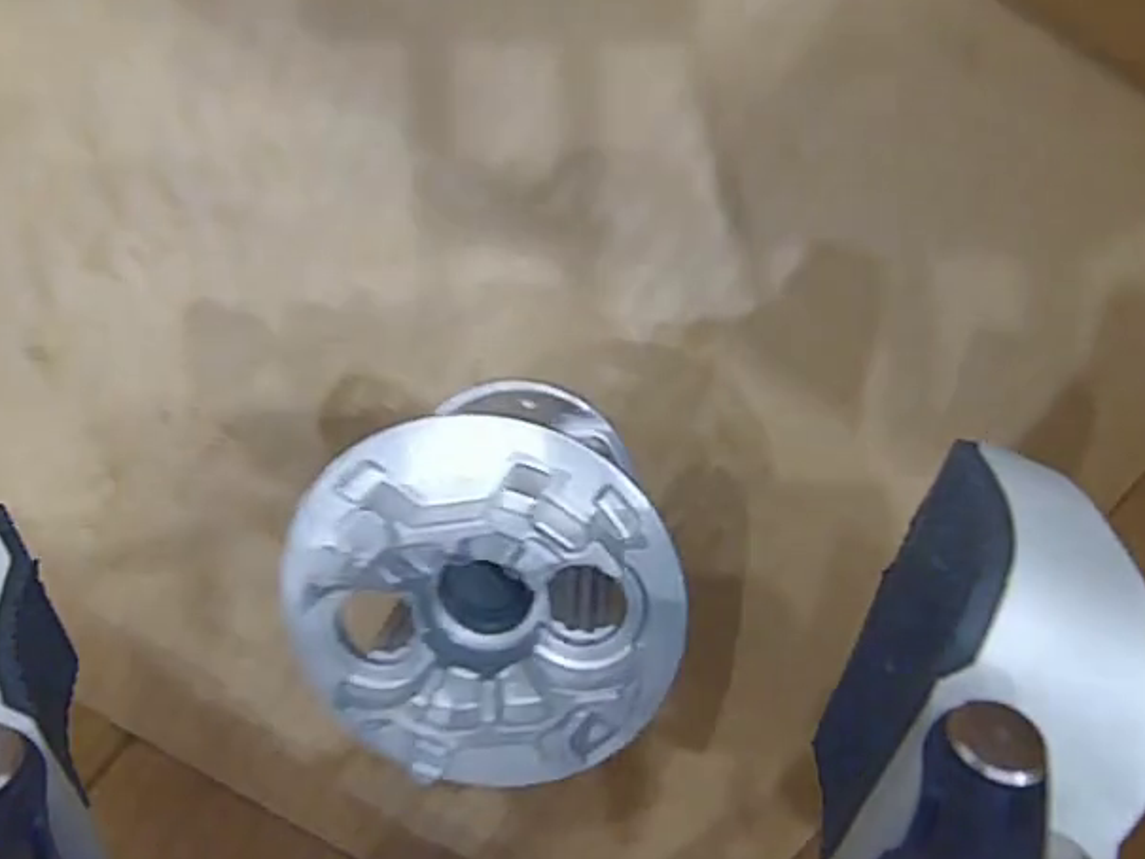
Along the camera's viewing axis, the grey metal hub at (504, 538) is 129 mm out.
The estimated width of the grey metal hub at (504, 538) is 59 mm.
